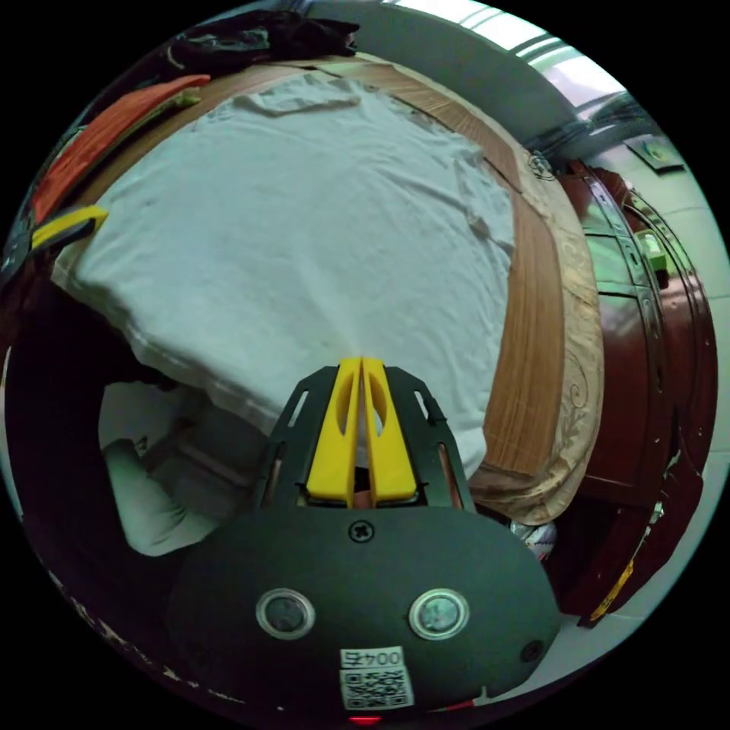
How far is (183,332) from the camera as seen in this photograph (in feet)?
0.412

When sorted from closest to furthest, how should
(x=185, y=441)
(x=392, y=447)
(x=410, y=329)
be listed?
(x=392, y=447) < (x=410, y=329) < (x=185, y=441)

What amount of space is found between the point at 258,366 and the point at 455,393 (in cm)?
19.9

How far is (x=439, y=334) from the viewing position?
223mm

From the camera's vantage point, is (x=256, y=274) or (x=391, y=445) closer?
(x=391, y=445)

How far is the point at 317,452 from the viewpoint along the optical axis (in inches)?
2.79

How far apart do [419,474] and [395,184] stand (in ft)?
1.078

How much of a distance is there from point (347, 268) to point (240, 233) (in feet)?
0.355

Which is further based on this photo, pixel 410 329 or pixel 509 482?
pixel 509 482

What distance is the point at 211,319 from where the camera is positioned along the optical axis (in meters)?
0.137

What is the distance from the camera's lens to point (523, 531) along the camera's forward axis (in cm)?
34.1

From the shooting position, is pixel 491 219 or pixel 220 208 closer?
pixel 220 208

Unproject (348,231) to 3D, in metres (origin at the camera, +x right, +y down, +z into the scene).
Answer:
(-0.019, -0.144, 0.191)

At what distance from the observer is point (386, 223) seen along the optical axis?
8.27 inches

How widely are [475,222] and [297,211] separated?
27.9 cm

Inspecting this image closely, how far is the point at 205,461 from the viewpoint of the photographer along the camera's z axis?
0.456 m

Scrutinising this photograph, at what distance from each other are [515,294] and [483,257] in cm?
9.8

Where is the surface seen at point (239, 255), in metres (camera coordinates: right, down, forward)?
(-0.111, -0.101, 0.149)

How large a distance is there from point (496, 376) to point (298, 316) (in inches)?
10.46

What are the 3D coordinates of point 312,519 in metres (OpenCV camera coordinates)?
(-0.014, 0.039, 0.047)

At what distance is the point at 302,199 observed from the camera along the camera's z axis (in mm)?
174

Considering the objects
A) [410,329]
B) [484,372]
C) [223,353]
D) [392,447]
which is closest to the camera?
[392,447]

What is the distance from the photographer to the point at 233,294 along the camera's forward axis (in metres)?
0.146
